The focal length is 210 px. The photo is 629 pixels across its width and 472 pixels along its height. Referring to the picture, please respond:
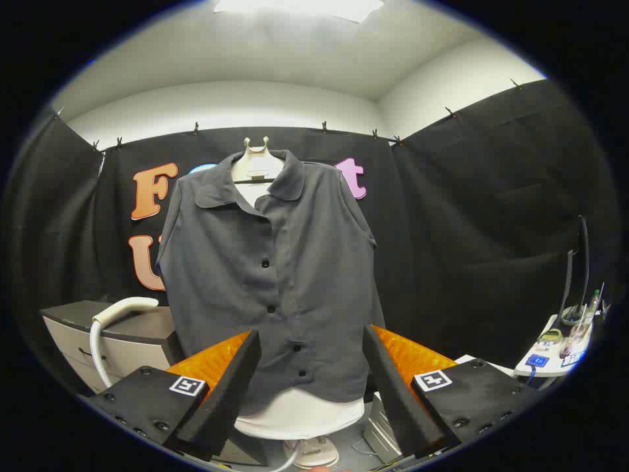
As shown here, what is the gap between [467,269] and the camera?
0.927m

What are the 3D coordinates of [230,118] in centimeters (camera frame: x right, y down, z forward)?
(-59.9, -98.7, 124.6)

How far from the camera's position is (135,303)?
43.1 cm

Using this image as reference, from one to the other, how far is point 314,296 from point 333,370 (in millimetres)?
199

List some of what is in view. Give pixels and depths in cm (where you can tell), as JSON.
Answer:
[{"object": "bright white ceiling light panel", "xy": [299, 8]}, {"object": "grey shirt", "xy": [272, 275], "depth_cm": 39.4}, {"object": "pale form", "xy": [299, 413]}, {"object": "white steamer hose", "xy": [95, 345]}]

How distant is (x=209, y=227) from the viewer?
0.380m

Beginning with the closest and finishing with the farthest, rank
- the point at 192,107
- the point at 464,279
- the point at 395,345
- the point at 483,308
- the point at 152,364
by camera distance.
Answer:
the point at 395,345 < the point at 152,364 < the point at 483,308 < the point at 464,279 < the point at 192,107

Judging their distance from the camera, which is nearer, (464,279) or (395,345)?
(395,345)

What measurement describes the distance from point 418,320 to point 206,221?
137.9 centimetres

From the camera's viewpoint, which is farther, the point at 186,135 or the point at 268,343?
the point at 186,135

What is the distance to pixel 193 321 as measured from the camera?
1.098 feet

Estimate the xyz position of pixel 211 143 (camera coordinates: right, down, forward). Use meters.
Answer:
(-0.617, -0.652, 1.077)

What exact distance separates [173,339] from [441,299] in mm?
1295

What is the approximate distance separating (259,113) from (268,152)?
1.211m

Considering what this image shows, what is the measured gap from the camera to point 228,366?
8.5cm

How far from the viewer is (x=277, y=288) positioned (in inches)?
15.45

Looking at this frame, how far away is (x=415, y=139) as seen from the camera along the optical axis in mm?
1242

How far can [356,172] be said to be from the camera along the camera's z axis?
51.54 inches
